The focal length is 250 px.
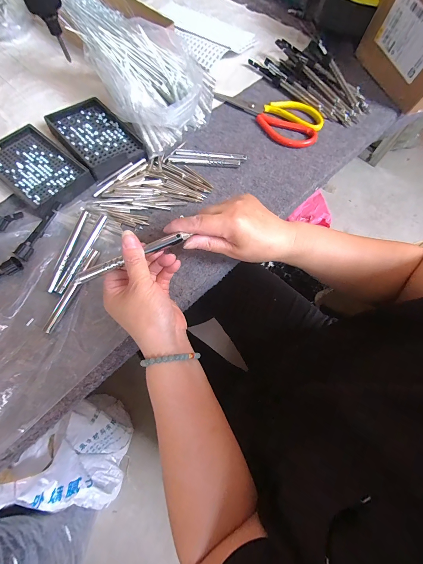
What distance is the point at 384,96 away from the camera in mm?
505

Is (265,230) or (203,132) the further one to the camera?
(203,132)

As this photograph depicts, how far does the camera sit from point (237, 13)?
1.910 feet

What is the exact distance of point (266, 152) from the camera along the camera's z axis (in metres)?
0.42

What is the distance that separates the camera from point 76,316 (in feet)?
0.96

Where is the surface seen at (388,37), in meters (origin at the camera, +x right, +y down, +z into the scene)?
(0.333, -0.460, 0.476)

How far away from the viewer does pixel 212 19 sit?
57.1 cm

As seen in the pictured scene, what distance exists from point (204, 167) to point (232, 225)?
190 mm

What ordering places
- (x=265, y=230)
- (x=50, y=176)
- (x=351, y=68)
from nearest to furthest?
(x=265, y=230) → (x=50, y=176) → (x=351, y=68)

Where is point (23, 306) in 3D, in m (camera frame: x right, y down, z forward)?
(-0.219, 0.029, 0.295)

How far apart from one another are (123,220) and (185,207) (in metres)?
0.09

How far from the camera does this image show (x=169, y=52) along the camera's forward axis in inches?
14.91

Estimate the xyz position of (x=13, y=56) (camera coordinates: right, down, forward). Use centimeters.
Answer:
(-37.2, -42.5, 47.6)

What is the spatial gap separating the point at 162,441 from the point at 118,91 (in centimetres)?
45.5

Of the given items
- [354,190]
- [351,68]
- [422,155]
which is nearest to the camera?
[351,68]

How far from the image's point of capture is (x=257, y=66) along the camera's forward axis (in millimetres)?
497

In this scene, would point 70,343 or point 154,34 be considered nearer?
point 70,343

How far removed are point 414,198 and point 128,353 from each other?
1510 millimetres

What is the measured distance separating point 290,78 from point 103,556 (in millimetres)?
1227

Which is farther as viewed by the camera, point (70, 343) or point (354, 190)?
point (354, 190)

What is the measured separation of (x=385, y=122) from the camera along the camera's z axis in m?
0.48

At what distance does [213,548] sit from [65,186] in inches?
16.94

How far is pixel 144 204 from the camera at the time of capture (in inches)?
14.02
